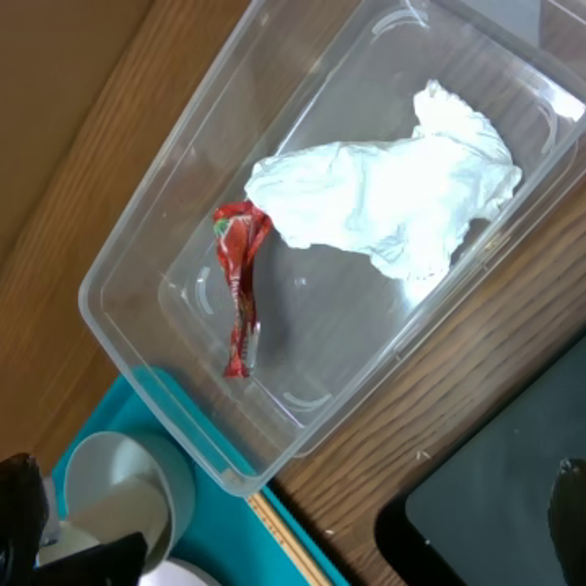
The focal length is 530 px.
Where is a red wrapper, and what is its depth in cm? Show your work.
Location: (240, 220)
Opposite edges: (242, 202), (242, 376)
Span in the image = 376 - 202 = 174 px
True span: about 13.2 cm
Depth = focal length * true span / span in the image = 530 * 13.2 / 174 = 40.2 cm
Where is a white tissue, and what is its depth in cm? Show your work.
Location: (384, 201)
Opposite edges: (290, 245), (503, 146)
Span in the image = sqrt((503 - 290)^2 + (245 - 146)^2) = 235 px
True span: about 15.6 cm
Depth = focal length * true span / span in the image = 530 * 15.6 / 235 = 35.2 cm
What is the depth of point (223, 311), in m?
0.435
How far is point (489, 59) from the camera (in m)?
0.338
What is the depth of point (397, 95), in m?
0.366
